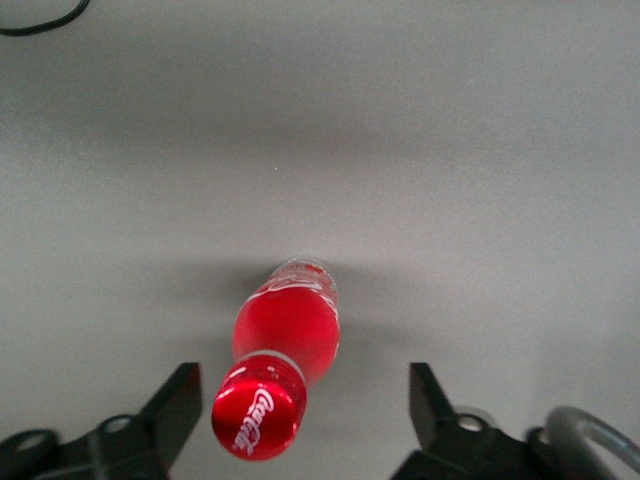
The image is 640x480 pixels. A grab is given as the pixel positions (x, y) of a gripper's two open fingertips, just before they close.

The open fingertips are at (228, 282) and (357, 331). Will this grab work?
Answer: No

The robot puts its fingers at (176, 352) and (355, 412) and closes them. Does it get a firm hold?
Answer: Yes

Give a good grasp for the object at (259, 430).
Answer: [[204, 353], [332, 398]]

